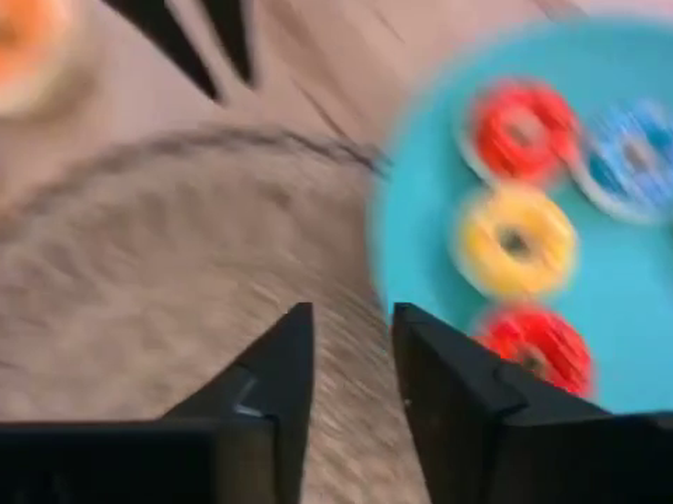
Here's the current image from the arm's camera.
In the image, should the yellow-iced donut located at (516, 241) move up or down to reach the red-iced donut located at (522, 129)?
up
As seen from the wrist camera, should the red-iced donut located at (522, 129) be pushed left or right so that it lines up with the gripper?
left
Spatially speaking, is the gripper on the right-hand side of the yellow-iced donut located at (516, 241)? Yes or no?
No
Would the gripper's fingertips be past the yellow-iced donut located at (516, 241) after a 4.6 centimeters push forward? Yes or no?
No
